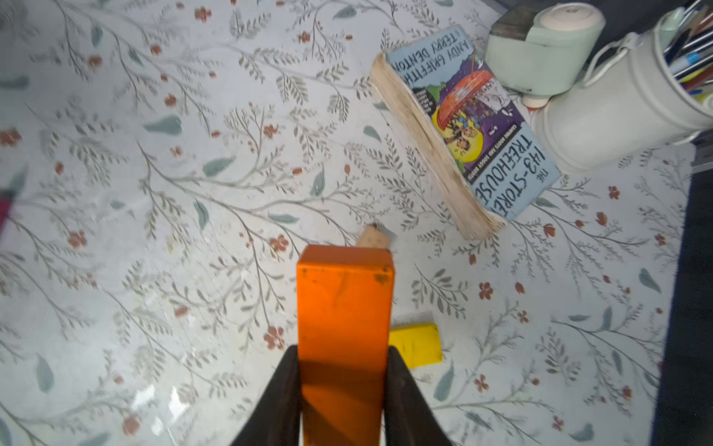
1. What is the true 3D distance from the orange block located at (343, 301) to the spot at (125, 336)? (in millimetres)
~223 millimetres
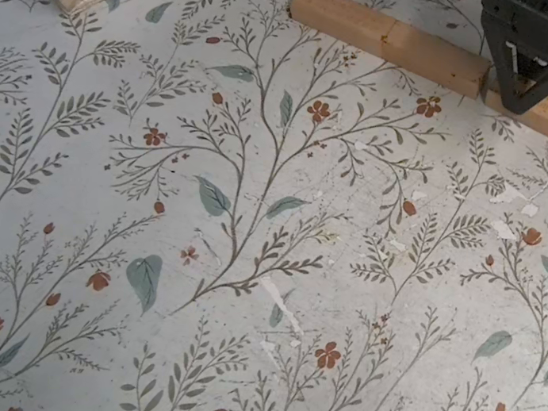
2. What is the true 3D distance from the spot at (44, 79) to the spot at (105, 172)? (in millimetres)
~86 millimetres
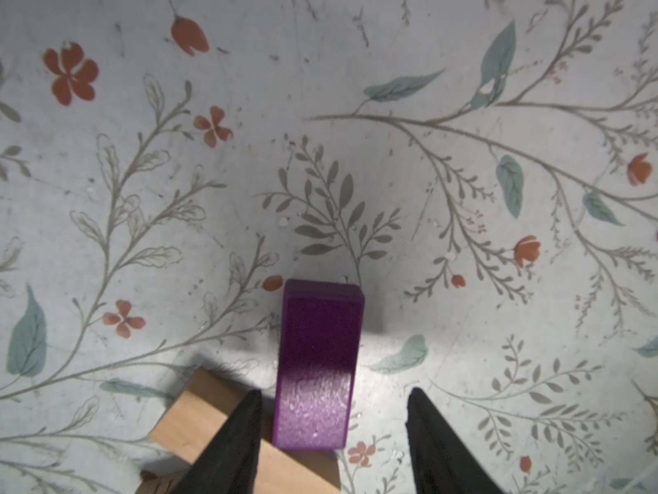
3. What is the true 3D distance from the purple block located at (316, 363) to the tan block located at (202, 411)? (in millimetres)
~44 millimetres
